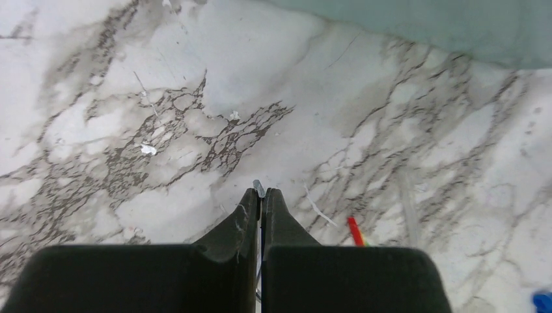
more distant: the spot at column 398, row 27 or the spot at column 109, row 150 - the spot at column 398, row 27
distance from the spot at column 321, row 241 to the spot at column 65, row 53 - 19 centimeters
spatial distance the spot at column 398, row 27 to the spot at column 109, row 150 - 20 centimeters
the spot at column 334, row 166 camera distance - 20 centimeters
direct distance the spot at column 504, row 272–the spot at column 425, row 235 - 9 centimeters
